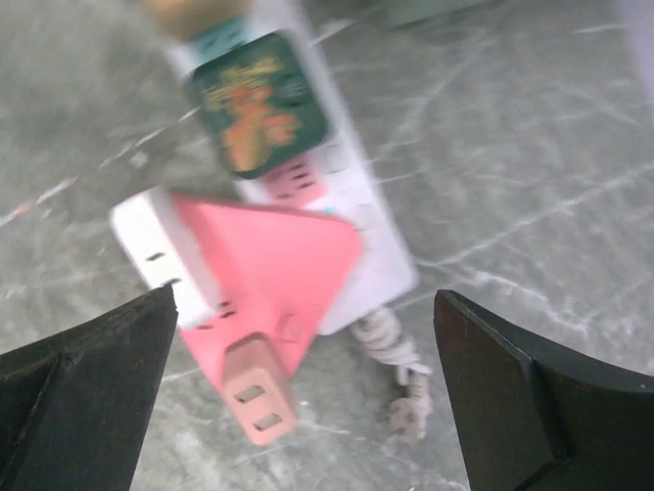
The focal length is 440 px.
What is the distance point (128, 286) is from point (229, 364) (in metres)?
0.089

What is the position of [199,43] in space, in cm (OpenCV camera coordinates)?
(-7.3, -11.6, 25.3)

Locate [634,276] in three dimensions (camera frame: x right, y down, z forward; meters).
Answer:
(0.320, 0.032, 0.461)

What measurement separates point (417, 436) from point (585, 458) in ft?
1.015

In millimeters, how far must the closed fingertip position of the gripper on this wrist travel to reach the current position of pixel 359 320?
184

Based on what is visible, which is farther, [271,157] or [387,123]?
[387,123]

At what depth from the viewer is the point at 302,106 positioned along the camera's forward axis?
214mm

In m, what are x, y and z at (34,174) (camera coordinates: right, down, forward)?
(-0.169, -0.041, 0.253)

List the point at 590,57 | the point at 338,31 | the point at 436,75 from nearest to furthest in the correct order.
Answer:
the point at 338,31 < the point at 436,75 < the point at 590,57

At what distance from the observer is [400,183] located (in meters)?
0.347

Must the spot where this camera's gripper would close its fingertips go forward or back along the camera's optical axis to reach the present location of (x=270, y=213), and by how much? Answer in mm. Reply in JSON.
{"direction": "forward", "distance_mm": 98}

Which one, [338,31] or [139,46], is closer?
[139,46]

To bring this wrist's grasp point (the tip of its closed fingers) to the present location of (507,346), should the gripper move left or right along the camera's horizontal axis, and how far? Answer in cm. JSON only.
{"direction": "right", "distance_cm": 4.5}

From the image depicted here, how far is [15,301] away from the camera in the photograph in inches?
9.95

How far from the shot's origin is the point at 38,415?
0.079 meters

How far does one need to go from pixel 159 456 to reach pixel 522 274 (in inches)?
12.90

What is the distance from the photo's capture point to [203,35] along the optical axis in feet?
0.834

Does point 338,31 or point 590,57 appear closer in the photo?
point 338,31

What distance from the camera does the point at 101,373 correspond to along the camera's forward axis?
10.1 centimetres

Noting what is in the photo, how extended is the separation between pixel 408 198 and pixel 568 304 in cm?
20.7

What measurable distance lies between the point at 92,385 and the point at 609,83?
50.4 centimetres

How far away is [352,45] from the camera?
324 mm

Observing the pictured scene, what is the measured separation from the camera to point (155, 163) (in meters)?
0.278

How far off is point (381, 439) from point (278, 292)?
17.6cm

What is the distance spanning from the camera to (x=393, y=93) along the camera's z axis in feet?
1.115

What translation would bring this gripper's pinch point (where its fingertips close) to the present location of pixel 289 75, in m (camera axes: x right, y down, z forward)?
(-0.011, -0.099, 0.062)

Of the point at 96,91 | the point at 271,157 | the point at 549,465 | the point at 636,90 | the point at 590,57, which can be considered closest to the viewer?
the point at 549,465
